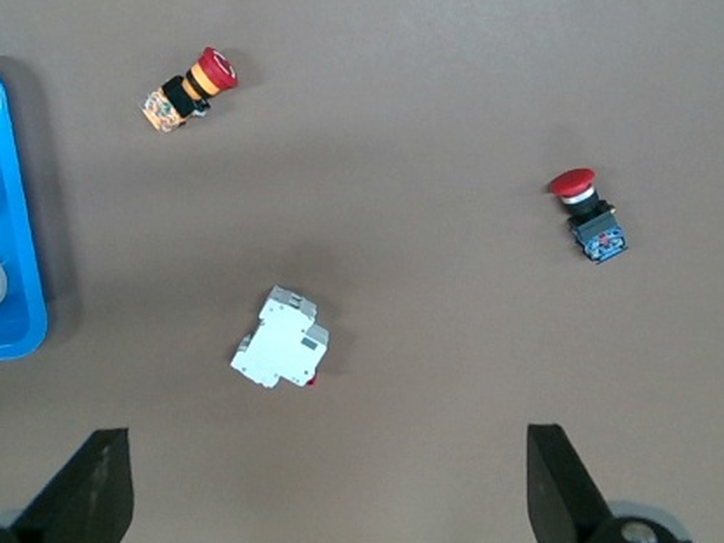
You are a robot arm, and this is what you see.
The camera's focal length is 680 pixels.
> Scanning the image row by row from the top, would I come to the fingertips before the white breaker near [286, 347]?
no
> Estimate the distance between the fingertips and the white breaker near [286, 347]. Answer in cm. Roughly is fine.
43
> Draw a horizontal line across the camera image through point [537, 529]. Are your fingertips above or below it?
above
